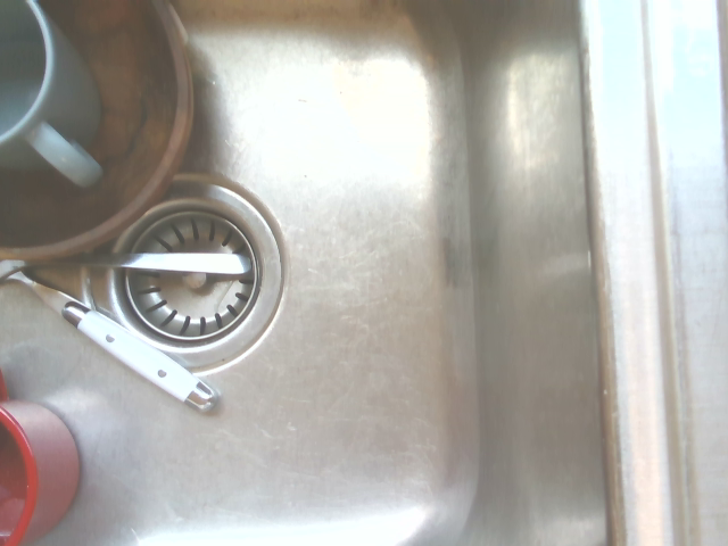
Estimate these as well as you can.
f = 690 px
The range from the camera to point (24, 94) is 393 mm.
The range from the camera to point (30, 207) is 393 mm.
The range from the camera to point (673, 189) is 234 mm.
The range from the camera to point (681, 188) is 234 mm.
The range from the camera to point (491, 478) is 388 mm.
